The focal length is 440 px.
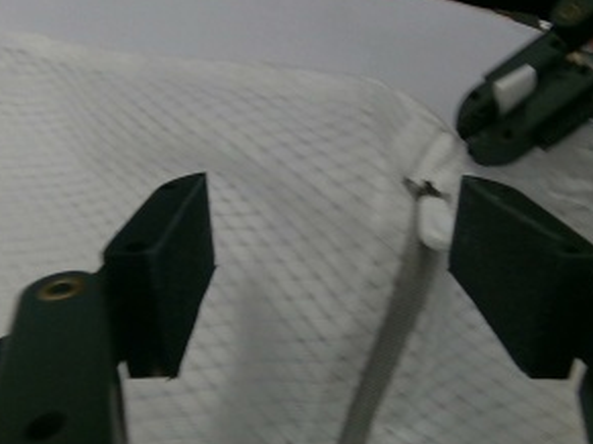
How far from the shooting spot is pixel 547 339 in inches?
3.02

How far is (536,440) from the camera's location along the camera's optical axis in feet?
0.452

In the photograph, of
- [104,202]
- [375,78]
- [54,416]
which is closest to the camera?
[54,416]

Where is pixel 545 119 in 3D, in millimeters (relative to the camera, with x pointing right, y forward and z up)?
(82, 143, 34)

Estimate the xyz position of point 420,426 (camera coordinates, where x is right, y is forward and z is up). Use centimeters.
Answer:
(4.1, 14.7, -6.8)

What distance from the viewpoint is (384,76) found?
0.264m

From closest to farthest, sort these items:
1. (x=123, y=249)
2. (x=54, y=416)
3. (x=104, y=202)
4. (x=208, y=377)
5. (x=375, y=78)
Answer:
(x=54, y=416)
(x=123, y=249)
(x=208, y=377)
(x=104, y=202)
(x=375, y=78)

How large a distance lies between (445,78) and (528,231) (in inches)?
8.49

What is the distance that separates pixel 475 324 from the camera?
0.493 feet

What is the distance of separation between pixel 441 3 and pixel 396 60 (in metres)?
0.079

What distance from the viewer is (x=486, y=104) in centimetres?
14.8

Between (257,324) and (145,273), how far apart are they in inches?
2.98

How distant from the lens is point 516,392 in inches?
5.67

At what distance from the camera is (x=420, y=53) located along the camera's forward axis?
278 millimetres

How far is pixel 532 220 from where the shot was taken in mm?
79

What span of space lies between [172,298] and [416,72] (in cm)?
23.4

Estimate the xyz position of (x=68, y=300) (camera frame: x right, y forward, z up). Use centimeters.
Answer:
(-3.6, 7.1, -1.2)

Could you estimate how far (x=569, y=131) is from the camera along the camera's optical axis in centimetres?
14.3

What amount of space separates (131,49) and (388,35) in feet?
0.522

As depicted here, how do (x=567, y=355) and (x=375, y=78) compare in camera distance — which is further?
(x=375, y=78)

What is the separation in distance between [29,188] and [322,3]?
214mm

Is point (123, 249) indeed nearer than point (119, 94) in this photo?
Yes

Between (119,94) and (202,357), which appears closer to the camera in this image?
(202,357)
